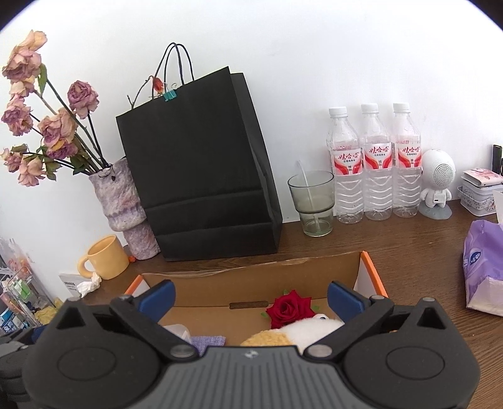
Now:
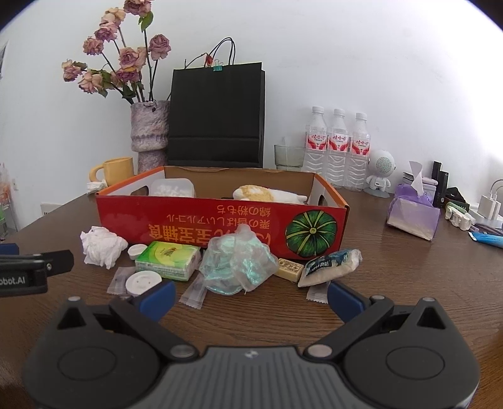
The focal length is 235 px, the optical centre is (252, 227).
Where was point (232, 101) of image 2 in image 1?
[205, 140]
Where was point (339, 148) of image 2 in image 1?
[382, 164]
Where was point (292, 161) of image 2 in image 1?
[320, 203]
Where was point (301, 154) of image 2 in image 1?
[330, 187]
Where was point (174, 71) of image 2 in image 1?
[118, 119]
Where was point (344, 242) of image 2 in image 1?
hidden
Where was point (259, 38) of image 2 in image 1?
[219, 27]
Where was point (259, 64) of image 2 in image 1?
[226, 69]
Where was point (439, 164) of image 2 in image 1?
[499, 148]
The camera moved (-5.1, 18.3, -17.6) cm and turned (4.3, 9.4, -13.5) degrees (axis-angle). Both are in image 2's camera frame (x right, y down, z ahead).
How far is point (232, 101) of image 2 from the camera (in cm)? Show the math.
Same point in image 1: (205, 140)
Lens distortion: too large to triangulate
Depth ~ 52.6 cm
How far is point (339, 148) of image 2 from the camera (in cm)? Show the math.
Same point in image 1: (382, 164)
Lens distortion: too large to triangulate
Depth ~ 58.4 cm
